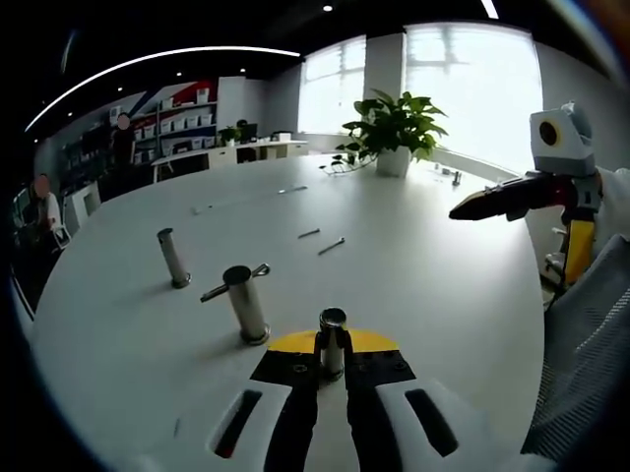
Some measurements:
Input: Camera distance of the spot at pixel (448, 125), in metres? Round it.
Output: 1.9 metres
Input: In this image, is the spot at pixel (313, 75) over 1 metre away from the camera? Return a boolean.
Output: true
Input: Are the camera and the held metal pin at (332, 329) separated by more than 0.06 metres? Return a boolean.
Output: true
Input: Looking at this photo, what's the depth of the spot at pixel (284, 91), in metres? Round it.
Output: 3.9 metres
